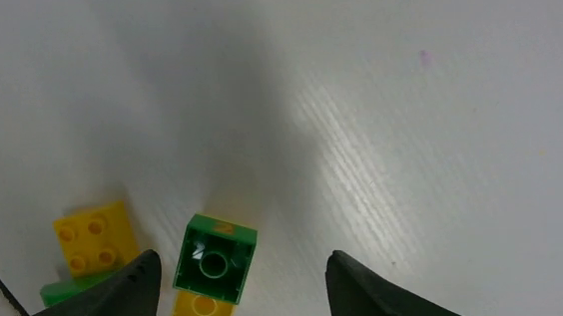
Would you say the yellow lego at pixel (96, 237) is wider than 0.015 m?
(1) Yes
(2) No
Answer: (1) Yes
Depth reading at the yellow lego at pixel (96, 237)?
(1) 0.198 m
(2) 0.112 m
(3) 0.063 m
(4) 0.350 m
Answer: (1) 0.198 m
